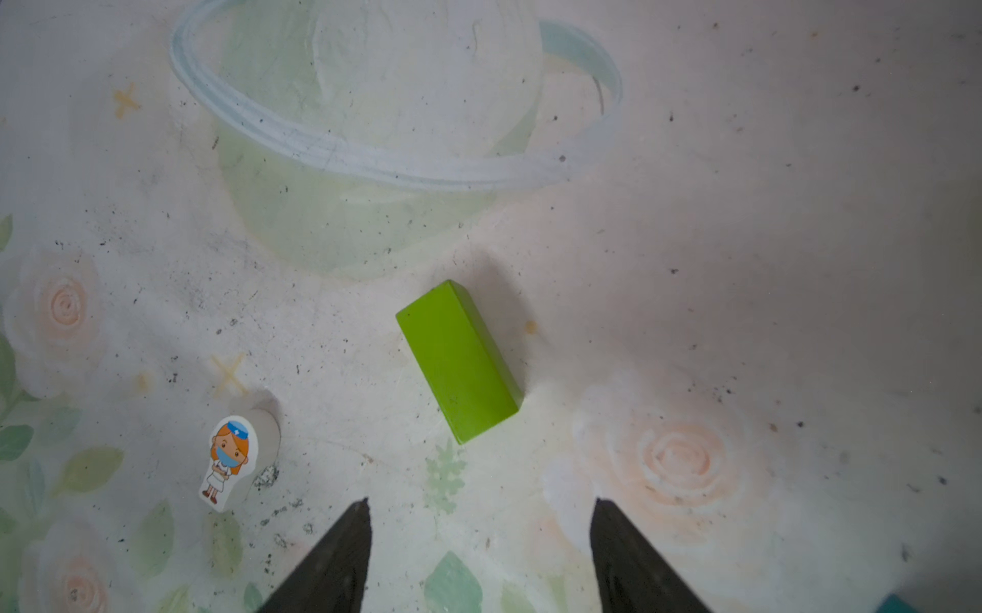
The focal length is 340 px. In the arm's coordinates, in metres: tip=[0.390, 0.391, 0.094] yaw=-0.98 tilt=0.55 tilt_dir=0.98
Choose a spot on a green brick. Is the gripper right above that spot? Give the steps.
Green brick: at (458, 360)
Going straight down, the gripper lands at: (513, 438)
Offset right in the picture ~ -0.020 m
Offset up in the picture ~ 0.037 m
Picture right, in the arm's axes = (cos(yaw), sin(yaw)) = (cos(-0.98), sin(-0.98)) = (0.557, -0.830)
Picture up, in the arm's axes = (-sin(yaw), cos(yaw)) = (0.830, 0.557)
Move = offset right * picture right + offset up * picture up = -0.020 * (0.557, -0.830) + 0.037 * (0.830, 0.557) = (0.020, 0.037) m
New position = tip + move = (0.390, 0.391) + (0.020, 0.037) = (0.410, 0.428) m
Length of the move = sqrt(0.020**2 + 0.037**2) = 0.042 m
Lined up (within 0.02 m)? 0.042 >= 0.02, so no
